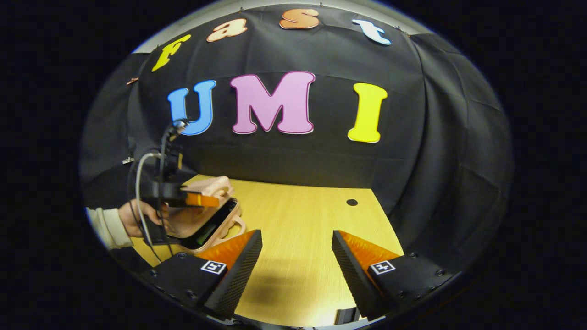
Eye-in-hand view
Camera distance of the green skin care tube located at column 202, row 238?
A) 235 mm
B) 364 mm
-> B) 364 mm
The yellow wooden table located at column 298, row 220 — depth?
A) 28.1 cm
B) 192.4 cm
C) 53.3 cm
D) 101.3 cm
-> C) 53.3 cm
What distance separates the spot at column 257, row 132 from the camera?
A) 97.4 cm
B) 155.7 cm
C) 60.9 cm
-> C) 60.9 cm
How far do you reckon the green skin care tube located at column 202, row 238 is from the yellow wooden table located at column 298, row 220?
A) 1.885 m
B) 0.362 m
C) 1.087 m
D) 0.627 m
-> B) 0.362 m
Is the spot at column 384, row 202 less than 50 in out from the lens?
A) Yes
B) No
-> A) Yes
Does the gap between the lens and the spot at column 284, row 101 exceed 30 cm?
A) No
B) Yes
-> B) Yes
